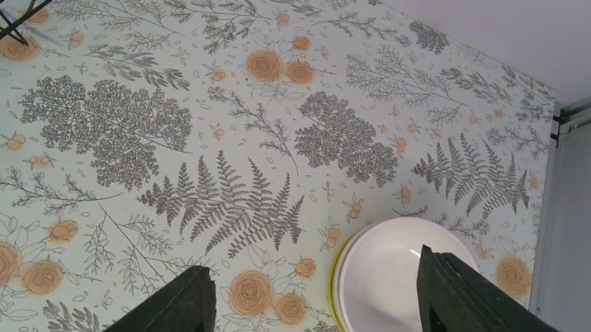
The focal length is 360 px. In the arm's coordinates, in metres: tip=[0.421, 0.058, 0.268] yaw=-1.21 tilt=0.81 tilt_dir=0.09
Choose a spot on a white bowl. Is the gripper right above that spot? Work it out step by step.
White bowl: pixel (377, 293)
Spot straight below the gripper: (243, 281)
Error right in the picture ≈ 0.109 m
Error up in the picture ≈ -0.009 m
Picture right, in the arm's axes = (cos(yaw), sin(yaw)) = (cos(-1.21), sin(-1.21)) = (0.353, -0.936)
Picture up, in the arm's axes = (-sin(yaw), cos(yaw)) = (0.936, 0.353)
Move = error right × picture right + error up × picture up = 0.109 × (0.353, -0.936) + (-0.009) × (0.936, 0.353) = (0.030, -0.105) m
New position = tip + move = (0.421, 0.058) + (0.030, -0.105) = (0.451, -0.047) m
Distance to move = √(0.030² + (-0.105)²) = 0.109 m
Lined up (within 0.02 m)? 0.109 ≥ 0.02, so no
